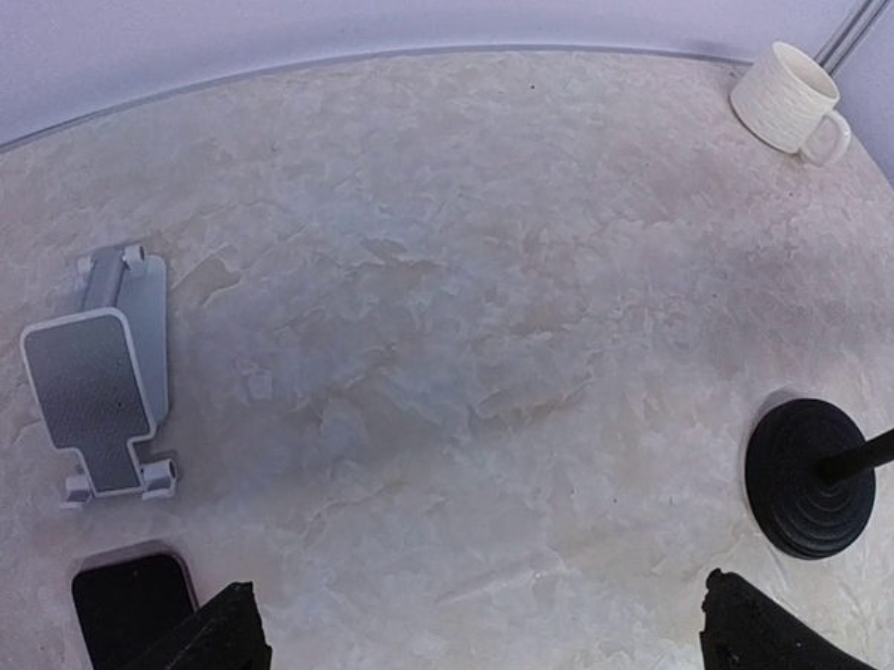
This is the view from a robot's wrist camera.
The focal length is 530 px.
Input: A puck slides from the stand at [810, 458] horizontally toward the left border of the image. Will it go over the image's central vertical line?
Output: Yes
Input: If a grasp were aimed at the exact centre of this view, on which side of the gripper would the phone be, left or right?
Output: Left
